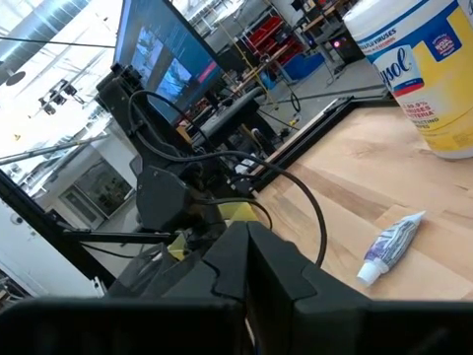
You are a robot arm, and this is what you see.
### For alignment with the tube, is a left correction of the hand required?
no

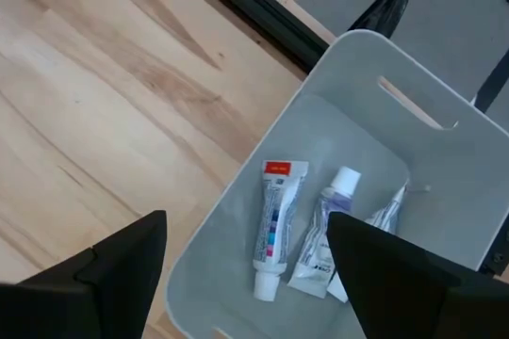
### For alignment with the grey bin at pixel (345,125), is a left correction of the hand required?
no

